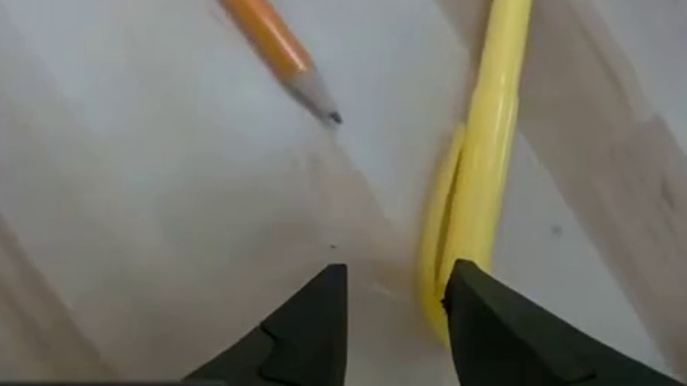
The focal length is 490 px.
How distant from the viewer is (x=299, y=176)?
0.110 m

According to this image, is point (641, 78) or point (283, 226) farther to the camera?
point (641, 78)

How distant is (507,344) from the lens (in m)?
0.073

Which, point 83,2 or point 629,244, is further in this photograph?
point 629,244

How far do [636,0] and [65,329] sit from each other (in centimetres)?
16.3

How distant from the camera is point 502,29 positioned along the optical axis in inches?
4.63

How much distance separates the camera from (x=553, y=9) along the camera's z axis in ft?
0.417

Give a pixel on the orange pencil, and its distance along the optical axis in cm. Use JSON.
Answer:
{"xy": [250, 20], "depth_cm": 10.9}

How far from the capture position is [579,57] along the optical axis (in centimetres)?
12.8

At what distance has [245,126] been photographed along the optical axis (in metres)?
0.108

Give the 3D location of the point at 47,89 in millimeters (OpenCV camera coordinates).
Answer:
(-61, -21, 100)

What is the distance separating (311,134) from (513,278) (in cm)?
6.0

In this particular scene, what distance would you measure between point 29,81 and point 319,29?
6.2cm

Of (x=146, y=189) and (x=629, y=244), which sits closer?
(x=146, y=189)

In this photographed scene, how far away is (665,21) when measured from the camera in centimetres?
13.5

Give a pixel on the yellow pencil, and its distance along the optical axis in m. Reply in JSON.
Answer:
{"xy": [492, 108], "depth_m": 0.115}

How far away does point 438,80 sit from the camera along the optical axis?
0.119m

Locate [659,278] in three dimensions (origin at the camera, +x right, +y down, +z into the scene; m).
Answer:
(0.084, 0.023, 0.127)

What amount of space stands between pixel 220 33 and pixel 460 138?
6.0cm
